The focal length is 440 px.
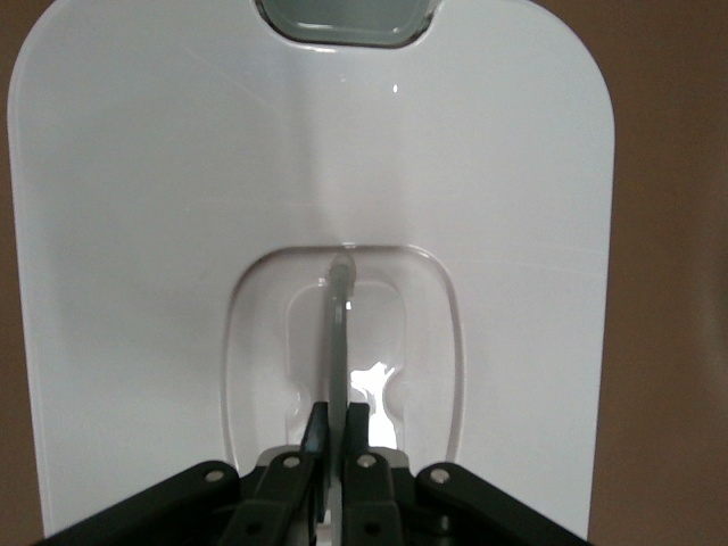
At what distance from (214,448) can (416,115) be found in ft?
0.495

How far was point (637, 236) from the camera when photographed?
1.440 ft

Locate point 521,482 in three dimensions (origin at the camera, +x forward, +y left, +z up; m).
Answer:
(0.190, -0.067, -0.089)

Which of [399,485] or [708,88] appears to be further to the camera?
[708,88]

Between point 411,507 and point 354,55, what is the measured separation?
0.146 meters

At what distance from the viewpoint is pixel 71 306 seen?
0.156 m

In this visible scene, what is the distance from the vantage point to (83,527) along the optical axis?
0.093m

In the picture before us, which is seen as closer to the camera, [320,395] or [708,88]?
[320,395]

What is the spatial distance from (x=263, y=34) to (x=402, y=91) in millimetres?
52

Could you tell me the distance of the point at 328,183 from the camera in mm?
165

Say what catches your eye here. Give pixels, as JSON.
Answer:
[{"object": "clear recessed handle", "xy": [342, 331]}]

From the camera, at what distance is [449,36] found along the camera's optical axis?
16.1 centimetres

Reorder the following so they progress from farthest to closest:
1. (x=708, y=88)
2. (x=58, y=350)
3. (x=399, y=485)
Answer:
(x=708, y=88) → (x=58, y=350) → (x=399, y=485)

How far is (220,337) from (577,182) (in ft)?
0.507

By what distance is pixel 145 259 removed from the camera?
0.524 feet

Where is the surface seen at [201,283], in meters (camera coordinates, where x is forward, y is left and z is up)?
(0.164, 0.062, -0.002)

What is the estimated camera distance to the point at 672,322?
0.453 metres

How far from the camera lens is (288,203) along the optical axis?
164 mm
